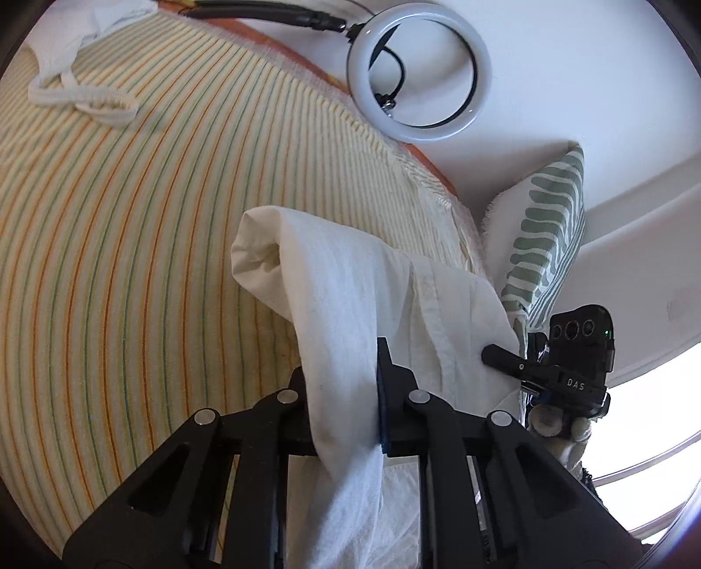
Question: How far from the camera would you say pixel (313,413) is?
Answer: 0.067 metres, roughly.

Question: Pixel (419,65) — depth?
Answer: 0.340 metres from the camera.

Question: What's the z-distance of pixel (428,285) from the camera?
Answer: Close to 0.176 metres.

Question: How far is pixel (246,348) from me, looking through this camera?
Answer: Maybe 0.122 metres.

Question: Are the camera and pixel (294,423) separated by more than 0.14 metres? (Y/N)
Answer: N.

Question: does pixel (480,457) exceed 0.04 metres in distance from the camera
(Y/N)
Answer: Y.

